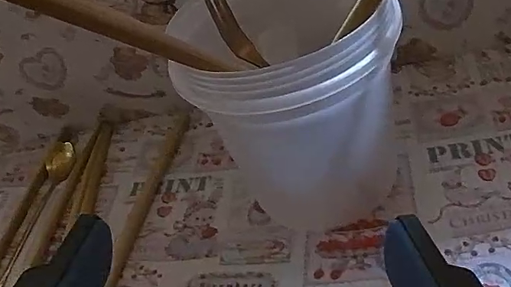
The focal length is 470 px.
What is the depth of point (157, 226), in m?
0.253
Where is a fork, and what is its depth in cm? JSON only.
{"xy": [239, 42], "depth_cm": 20.9}
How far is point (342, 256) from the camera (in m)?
0.205
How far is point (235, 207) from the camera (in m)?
0.248
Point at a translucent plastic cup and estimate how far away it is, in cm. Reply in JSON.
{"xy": [307, 128], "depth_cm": 17.1}
